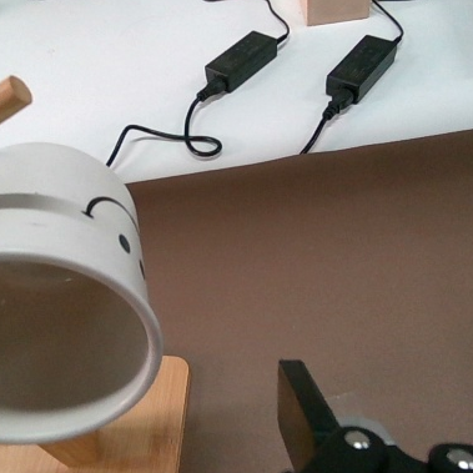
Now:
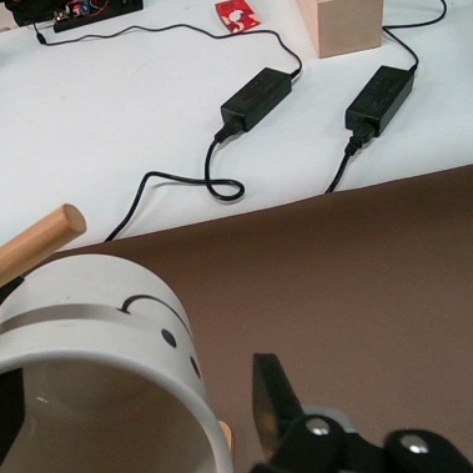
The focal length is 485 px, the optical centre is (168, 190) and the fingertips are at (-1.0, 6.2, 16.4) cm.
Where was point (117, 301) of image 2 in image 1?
[82, 201]
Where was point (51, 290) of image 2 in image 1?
[16, 176]
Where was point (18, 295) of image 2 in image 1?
out of view
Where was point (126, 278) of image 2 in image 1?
[91, 178]
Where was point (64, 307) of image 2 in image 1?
[28, 197]
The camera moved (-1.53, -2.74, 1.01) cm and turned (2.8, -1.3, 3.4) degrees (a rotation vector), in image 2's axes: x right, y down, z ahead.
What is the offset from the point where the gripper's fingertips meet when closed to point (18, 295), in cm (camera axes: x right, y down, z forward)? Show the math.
Same point in image 1: out of view, so can't triangulate
Depth by eye ~ 18.0 cm
Right of the camera = (x - centre x) * depth / focal length = (18 - 168) * 18.0 / 485 = -5.6 cm
Down from the camera = (y - centre y) * depth / focal length = (295 - 190) * 18.0 / 485 = 3.9 cm
From the fingertips = (right, down, depth) - fingertips = (-5.6, 3.9, 18.0) - (-1.0, 6.2, 16.4) = (-4.6, -2.3, 1.6) cm
Would the fingertips close on that exact spot? no
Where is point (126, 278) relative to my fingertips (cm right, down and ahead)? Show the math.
Same point in image 1: (91, 178)
Lens distortion: small
Corrected for the turn = (91, 178) rotated by (-2.8, 1.3, -3.4) degrees = (102, 206)
Parallax in y = 206 - 278 = -72 px
Pixels from centre = 206 - 190 = 16 px
Depth = (focal length * move down - pixels from centre * move ahead) / parallax = (485 * (-2.74) - 16 * 1.01) / (-72) = (-1328.9 - 16.16) / (-72) = -1345.06 / (-72) = 18.7 cm
Right of the camera = (x - centre x) * depth / focal length = (126 - 168) * 18.7 / 485 = -1.6 cm
Down from the camera = (y - centre y) * depth / focal length = (278 - 190) * 18.7 / 485 = 3.4 cm
From the fingertips = (right, down, depth) - fingertips = (-1.6, 3.4, 18.7) - (-1.0, 6.2, 16.4) = (-0.6, -2.8, 2.3) cm
Would the fingertips close on that exact spot? no
